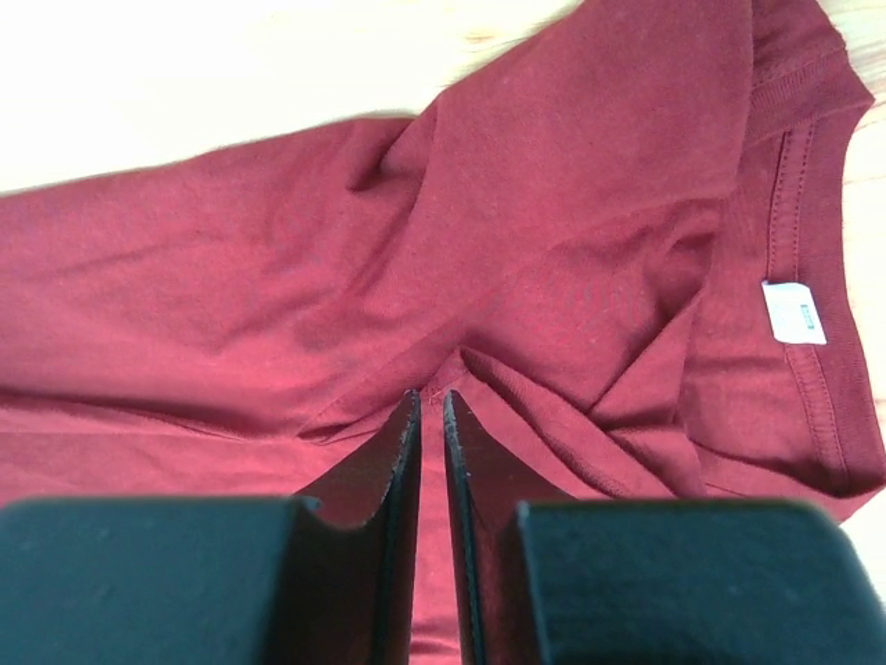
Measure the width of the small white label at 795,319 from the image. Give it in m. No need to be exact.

0.02 meters

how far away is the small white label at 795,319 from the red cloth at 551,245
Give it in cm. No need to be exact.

10 centimeters

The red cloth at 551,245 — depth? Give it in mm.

213 millimeters

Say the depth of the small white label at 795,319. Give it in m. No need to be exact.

0.21 meters

